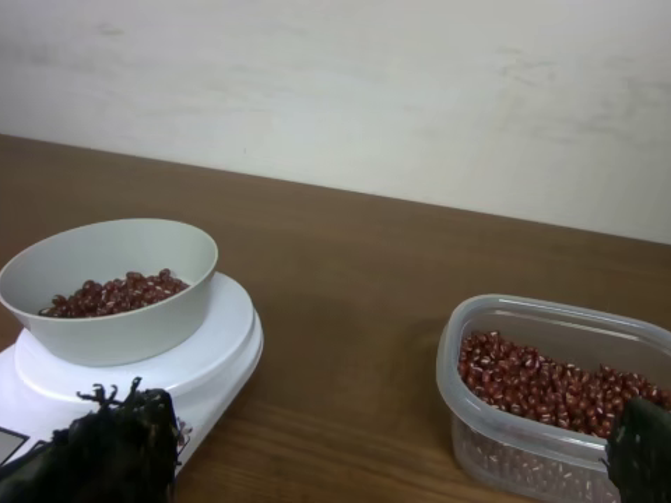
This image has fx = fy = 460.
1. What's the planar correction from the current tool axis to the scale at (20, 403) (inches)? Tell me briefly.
Move the gripper 8.7 in left and 4.6 in down.
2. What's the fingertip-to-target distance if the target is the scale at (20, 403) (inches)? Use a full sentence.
The distance separating the scale at (20, 403) from the fingertips is 11.1 in.
